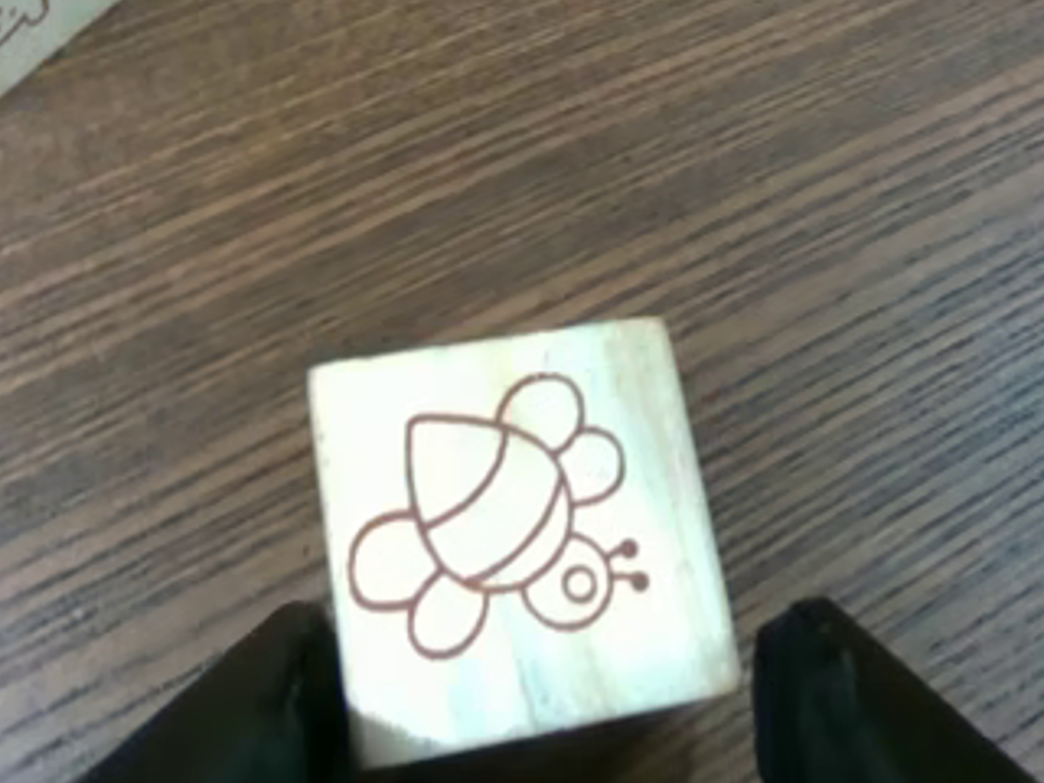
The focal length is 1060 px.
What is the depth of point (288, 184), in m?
0.123
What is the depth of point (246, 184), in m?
0.122
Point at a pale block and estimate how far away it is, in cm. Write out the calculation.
Location: (533, 608)
Edge pixels: (483, 344), (551, 730)
Span in pixels = √((551 − 483)² + (730 − 344)²) = 392 px
Physical span ≈ 3.0 cm
Distance = focal length × physical span ÷ span in pixels = 1060 × 3.0 ÷ 392 = 8.1 cm
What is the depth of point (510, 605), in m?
0.082
